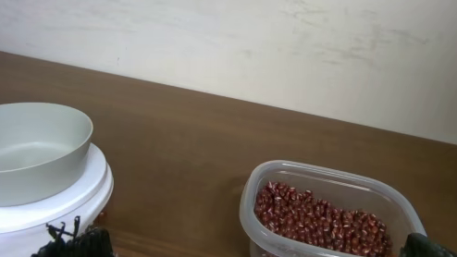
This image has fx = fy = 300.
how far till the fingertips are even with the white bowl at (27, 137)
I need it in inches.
8 in
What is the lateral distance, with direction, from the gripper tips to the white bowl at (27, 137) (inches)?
Left by 10 in
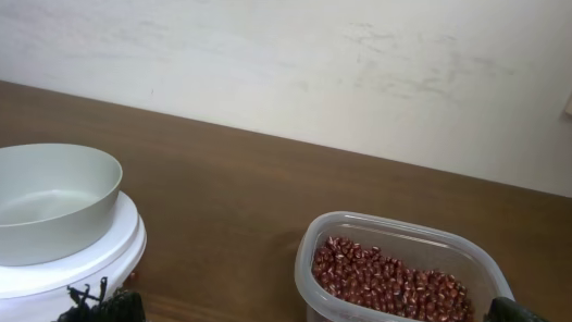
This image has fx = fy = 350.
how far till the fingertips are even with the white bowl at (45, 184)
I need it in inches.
8 in
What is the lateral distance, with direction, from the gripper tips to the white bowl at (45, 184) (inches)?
Left by 10 in
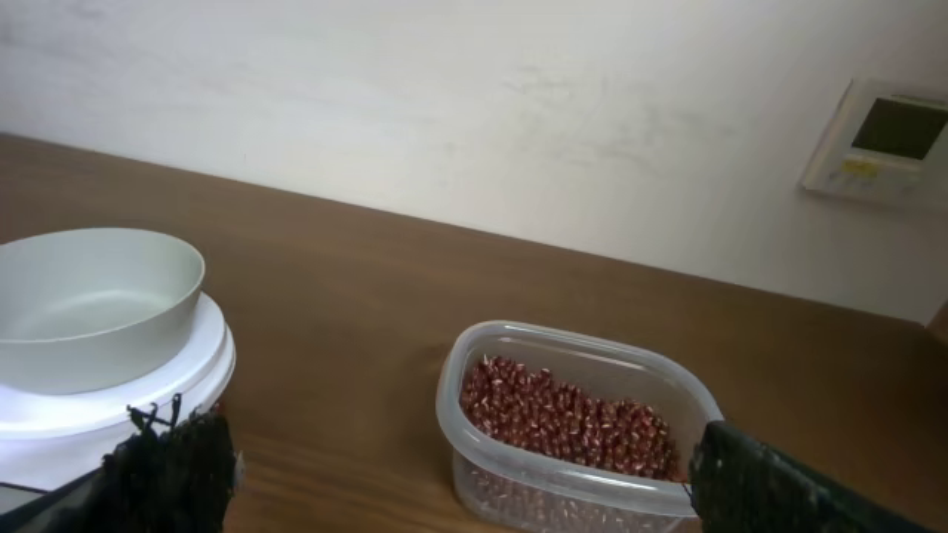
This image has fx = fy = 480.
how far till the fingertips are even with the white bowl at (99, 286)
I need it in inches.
8 in
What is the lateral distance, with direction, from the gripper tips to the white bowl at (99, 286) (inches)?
Left by 10 in
